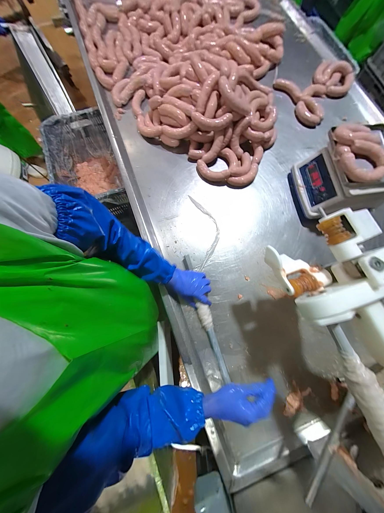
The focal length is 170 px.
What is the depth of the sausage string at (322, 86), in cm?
75.9
